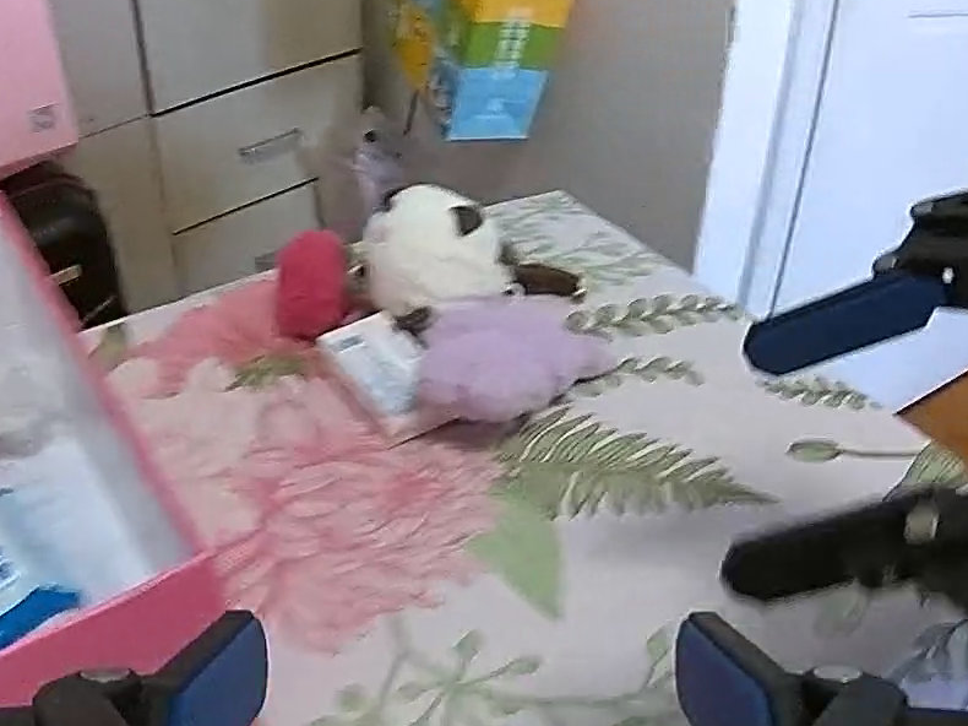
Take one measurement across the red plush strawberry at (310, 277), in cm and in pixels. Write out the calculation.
True span: about 5.7 cm
Edges: (306, 230), (317, 337)
Span in pixels = sqrt((317 - 306)^2 + (337 - 230)^2) = 108 px
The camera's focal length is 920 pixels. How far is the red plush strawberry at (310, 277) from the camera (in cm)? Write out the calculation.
Depth = focal length * true span / span in pixels = 920 * 5.7 / 108 = 48.6 cm
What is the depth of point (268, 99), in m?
1.226
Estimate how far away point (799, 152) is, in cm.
90.5
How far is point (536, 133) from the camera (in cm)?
105.1
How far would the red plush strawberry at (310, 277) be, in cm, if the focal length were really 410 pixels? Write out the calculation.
Depth = focal length * true span / span in pixels = 410 * 5.7 / 108 = 21.6 cm
